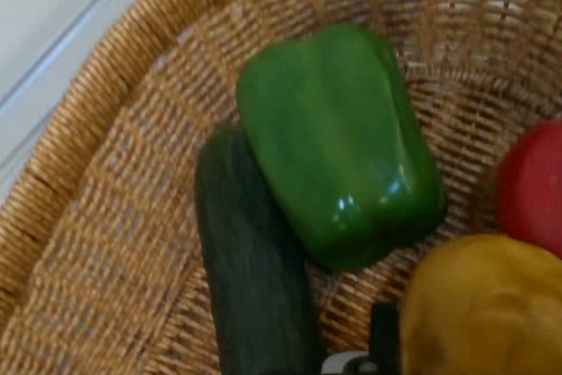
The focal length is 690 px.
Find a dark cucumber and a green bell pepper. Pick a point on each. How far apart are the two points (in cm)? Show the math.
Dark cucumber: pixel (263, 312), depth ~ 27.7 cm
Green bell pepper: pixel (343, 153), depth ~ 26.4 cm
Difference in the image plane ~ 7.0 cm
Depth difference = 27.7 - 26.4 = 1.3 cm
Straight-line distance = sqrt(difference in the image plane**2 + depth difference**2) = sqrt(7.0**2 + 1.3**2) = 7.1 cm
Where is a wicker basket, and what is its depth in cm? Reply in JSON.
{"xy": [512, 33], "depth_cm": 30.5}
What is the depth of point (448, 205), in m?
0.306
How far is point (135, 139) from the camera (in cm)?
30.7
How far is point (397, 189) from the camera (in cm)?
26.0
